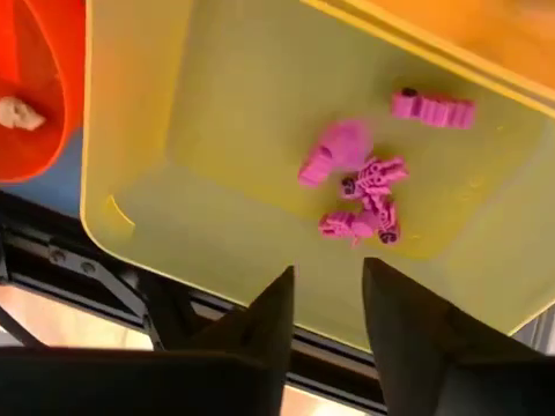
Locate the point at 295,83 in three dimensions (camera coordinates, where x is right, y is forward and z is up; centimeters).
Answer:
(0.8, 17.5, 5.8)

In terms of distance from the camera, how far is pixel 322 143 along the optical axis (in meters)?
0.182

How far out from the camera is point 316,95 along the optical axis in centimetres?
17.6

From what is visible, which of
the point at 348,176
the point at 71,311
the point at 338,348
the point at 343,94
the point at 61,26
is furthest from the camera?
the point at 71,311

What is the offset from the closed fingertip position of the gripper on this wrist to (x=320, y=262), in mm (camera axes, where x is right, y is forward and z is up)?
(12, 98, -10)

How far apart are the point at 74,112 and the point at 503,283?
0.657ft

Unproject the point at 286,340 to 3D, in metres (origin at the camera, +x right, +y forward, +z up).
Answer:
(0.002, 0.081, -0.029)

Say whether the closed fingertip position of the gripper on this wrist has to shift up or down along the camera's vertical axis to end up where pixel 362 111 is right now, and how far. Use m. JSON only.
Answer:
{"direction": "up", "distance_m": 0.066}

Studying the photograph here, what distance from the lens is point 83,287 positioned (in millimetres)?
276

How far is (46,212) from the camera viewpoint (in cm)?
25.1

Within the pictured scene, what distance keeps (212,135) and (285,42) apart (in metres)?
0.061

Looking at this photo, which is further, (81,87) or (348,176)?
(348,176)

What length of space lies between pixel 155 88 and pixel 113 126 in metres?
0.032

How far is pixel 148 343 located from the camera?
0.339m

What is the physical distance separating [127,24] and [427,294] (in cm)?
12.3

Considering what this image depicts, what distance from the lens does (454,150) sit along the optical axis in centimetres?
17.9

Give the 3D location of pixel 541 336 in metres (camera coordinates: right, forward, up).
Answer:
(0.150, 0.206, -0.073)

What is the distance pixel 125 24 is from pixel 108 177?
0.210 feet

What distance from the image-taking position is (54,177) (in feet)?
0.777

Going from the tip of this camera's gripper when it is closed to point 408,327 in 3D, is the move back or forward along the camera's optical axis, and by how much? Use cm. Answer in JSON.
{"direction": "back", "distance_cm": 3.7}

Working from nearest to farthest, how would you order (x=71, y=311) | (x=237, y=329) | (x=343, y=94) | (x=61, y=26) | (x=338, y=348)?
1. (x=237, y=329)
2. (x=61, y=26)
3. (x=343, y=94)
4. (x=338, y=348)
5. (x=71, y=311)

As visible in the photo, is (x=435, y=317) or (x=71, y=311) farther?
(x=71, y=311)

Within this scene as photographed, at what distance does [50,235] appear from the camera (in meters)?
0.242

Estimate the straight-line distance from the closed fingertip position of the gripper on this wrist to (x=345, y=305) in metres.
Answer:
0.095

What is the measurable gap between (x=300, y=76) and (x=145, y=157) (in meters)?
0.087

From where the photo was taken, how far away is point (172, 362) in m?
0.035

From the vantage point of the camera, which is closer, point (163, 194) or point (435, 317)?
point (435, 317)
